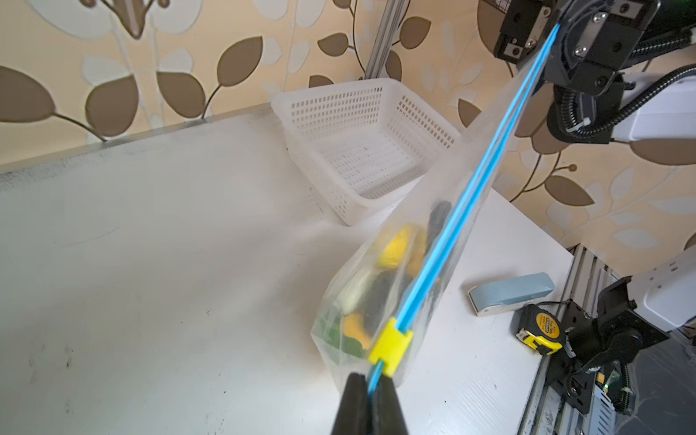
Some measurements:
viewer distance to the surface at <591, 390>:
43.9 centimetres
the surface at <209, 191> z-depth:
48.7 centimetres
the surface at <636, 404> depth (from camera):
45.0 centimetres
Euclidean distance the surface at <27, 357> to the surface at <591, 390>:
73.8 centimetres
depth at the surface at <677, 149>:
51.7 centimetres
measured depth of the surface at <27, 357>:
31.0 centimetres
the surface at <605, 391> / the surface at <636, 404> distance:
5.8 centimetres
camera-to-surface at <529, 405> distance:
40.9 centimetres
